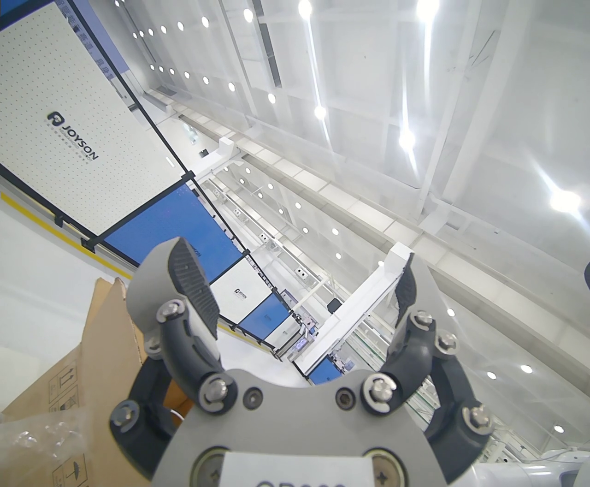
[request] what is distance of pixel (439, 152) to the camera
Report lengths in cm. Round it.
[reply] ~686 centimeters
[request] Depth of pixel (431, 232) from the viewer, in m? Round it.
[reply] ~8.11 meters
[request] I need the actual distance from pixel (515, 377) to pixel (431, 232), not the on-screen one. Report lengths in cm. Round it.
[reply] ~625 centimeters
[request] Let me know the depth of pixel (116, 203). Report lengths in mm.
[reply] ~1895 millimeters
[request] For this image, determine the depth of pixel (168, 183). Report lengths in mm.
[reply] ~2102 millimeters
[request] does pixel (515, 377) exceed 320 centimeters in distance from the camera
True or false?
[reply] True
